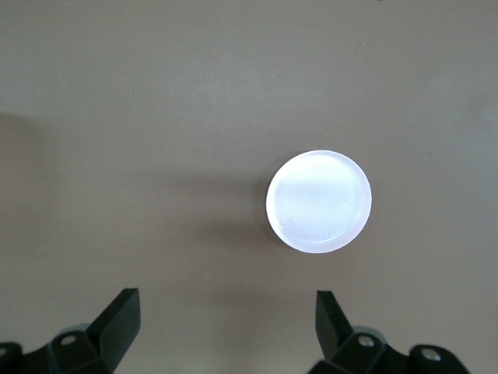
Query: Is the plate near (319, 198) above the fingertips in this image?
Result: Yes
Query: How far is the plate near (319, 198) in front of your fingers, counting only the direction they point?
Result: 14.9 inches
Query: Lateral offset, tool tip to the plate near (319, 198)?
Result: Right by 5.4 inches
